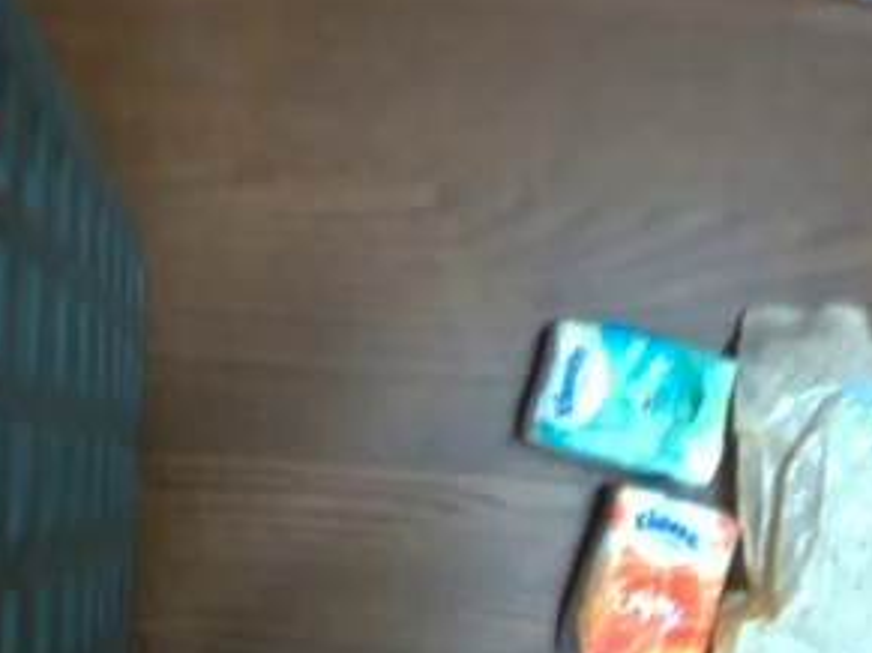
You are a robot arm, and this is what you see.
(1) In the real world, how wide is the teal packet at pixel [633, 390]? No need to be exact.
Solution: 2in
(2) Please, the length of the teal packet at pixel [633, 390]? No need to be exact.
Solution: 3in
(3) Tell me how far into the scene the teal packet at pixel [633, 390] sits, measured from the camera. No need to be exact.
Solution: 15in
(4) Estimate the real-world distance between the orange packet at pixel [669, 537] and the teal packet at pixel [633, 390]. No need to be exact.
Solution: 2in
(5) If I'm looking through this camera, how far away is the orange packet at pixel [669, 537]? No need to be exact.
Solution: 15in
